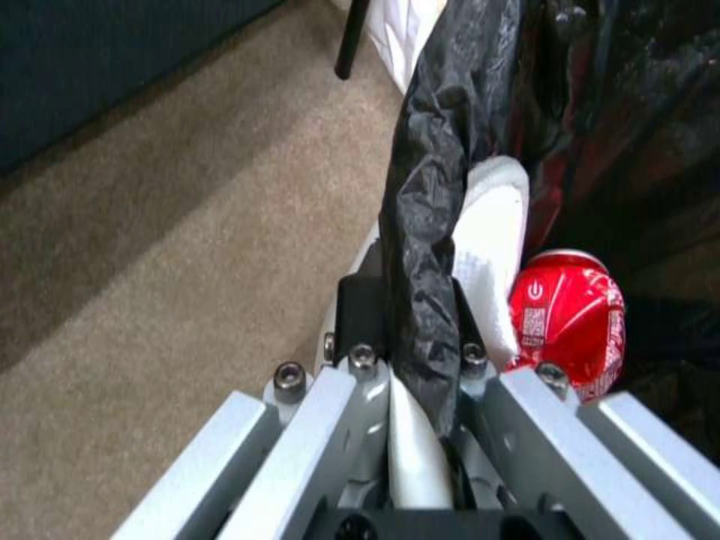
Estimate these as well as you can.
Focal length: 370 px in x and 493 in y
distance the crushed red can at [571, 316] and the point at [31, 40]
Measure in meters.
0.334 meters
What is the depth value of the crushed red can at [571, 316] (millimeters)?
203 millimeters
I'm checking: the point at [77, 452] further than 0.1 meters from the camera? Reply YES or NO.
YES
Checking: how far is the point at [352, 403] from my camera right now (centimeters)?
8.3 centimeters
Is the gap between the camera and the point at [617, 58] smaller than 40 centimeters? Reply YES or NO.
YES
